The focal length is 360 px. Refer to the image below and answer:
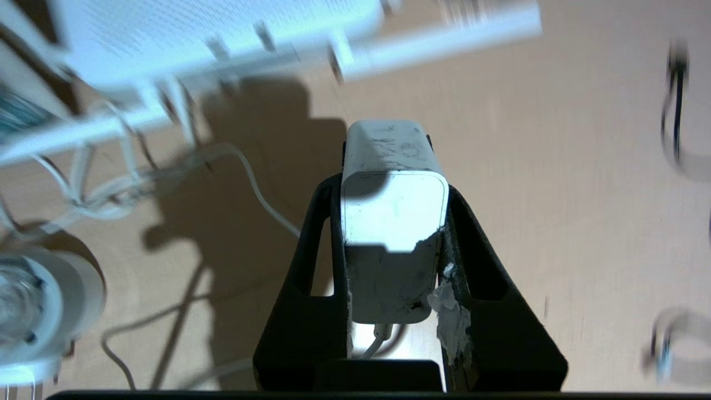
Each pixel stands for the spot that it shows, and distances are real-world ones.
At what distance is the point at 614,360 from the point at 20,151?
0.450 metres

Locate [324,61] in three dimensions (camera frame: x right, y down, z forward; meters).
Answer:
(-0.026, -0.114, 0.286)

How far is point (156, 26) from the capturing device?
0.795ft

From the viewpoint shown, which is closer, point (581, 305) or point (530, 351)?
point (530, 351)

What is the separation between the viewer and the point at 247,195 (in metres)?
0.258

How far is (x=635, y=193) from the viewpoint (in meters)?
0.301

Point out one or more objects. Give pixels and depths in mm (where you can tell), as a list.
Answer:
- adapter (394, 217): 104 mm
- thin white cord (261, 194)

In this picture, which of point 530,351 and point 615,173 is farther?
point 615,173

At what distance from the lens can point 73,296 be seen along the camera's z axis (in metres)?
0.218

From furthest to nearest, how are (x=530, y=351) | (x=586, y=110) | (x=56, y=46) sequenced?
(x=586, y=110) > (x=56, y=46) > (x=530, y=351)

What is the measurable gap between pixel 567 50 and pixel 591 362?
0.857ft

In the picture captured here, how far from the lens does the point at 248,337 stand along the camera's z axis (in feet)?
0.793

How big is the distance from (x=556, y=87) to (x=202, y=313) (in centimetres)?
33.5

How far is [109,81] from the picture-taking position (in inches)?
9.80

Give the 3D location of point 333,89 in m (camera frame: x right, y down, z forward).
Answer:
(-0.019, -0.091, 0.282)

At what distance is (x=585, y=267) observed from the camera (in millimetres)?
281

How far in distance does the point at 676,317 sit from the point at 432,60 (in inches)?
11.11

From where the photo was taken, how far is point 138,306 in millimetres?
238
